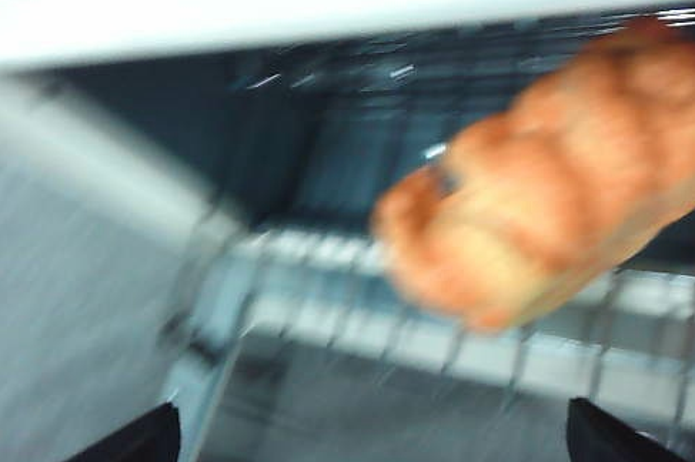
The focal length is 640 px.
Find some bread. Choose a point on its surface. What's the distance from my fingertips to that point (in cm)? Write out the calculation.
Where the fingertips would meet: pixel (377, 422), depth ~ 12.3 cm
Bread: pixel (575, 170), depth ~ 16.5 cm
Ahead = object depth - fingertip depth = 16.5 - 12.3 = 4.2 cm
Right of the fingertips ~ 5.1 cm
Down from the fingertips ~ -5.5 cm
Total distance = sqrt(ahead**2 + right**2 + down**2) = sqrt(4.2**2 + 5.1**2 + (-5.5)**2) = 8.6 cm
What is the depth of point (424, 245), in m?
0.19
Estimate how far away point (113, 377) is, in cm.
39.5
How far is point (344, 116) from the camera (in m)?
0.35
